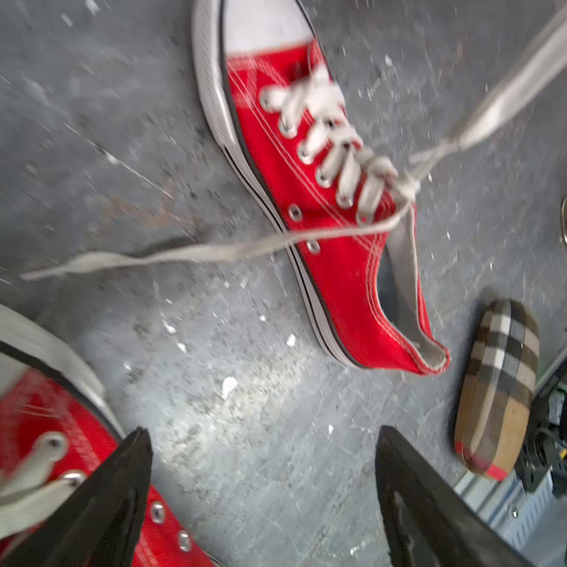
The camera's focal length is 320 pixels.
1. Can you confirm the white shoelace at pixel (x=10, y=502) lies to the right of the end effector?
No.
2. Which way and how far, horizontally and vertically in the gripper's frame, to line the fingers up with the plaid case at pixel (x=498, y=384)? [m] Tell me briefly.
It's 0.213 metres right and 0.128 metres down.
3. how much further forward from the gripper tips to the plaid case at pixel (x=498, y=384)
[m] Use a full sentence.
Only counting the approach direction, the plaid case at pixel (x=498, y=384) is forward of the fingertip plane by 0.150 metres.
